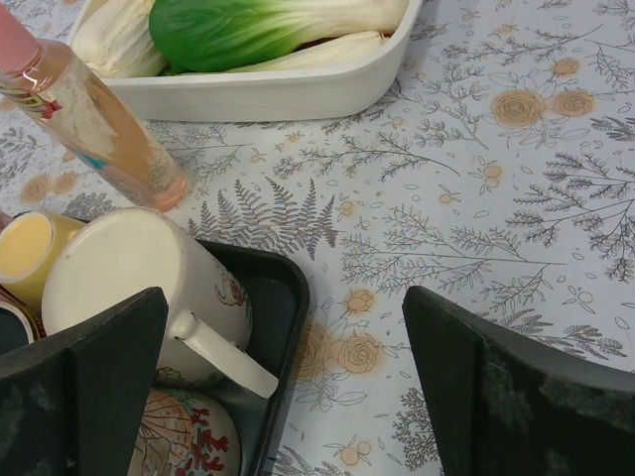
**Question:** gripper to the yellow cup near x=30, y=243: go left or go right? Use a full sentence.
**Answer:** In this image, the yellow cup near x=30, y=243 sits on the gripper's left.

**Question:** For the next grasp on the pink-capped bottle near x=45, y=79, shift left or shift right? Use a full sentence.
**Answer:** To center on the pink-capped bottle near x=45, y=79, the arm must translate left.

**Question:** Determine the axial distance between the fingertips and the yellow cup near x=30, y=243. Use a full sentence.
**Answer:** The along-axis distance from the fingertips to the yellow cup near x=30, y=243 works out to 11.0 centimeters.

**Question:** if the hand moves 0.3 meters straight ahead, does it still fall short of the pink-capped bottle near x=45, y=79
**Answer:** No

